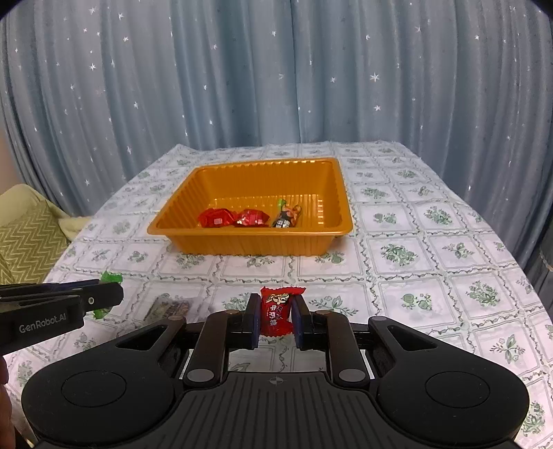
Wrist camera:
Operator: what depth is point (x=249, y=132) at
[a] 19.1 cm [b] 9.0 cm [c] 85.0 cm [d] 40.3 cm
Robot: c
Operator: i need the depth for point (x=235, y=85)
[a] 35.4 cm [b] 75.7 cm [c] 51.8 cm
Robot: b
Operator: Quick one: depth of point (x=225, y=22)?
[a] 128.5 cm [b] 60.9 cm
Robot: b
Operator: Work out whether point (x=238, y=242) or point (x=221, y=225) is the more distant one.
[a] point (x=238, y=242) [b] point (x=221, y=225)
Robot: b
